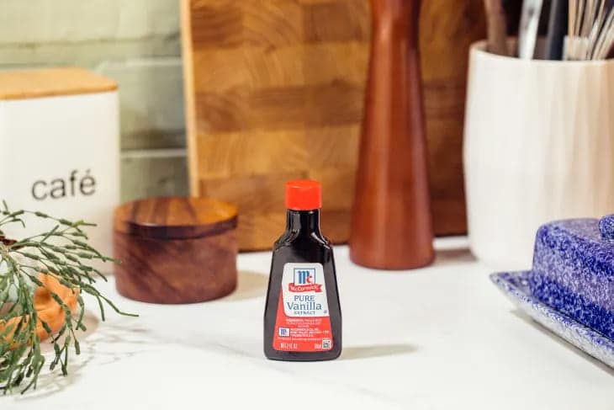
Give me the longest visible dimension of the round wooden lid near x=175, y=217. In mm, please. It measures roughly 89 mm.
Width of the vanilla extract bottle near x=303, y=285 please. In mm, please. Somewhere near 44 mm.
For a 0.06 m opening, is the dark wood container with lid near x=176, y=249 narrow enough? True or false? False.
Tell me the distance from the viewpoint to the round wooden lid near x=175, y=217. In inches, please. About 42.7 in.
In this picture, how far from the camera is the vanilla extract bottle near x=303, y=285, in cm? Looks like 96.0 cm.
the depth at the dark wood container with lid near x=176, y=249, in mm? About 1058 mm.
